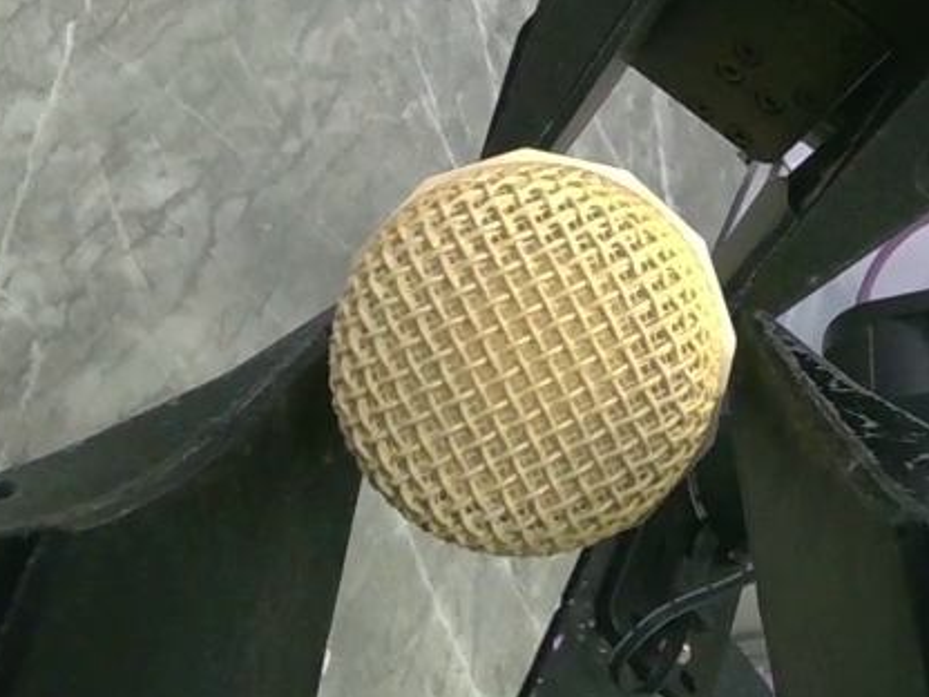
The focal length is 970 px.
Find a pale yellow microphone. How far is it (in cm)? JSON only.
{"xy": [532, 327], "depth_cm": 10.3}
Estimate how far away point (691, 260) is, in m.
0.111
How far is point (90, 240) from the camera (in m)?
0.280
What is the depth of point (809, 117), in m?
0.182
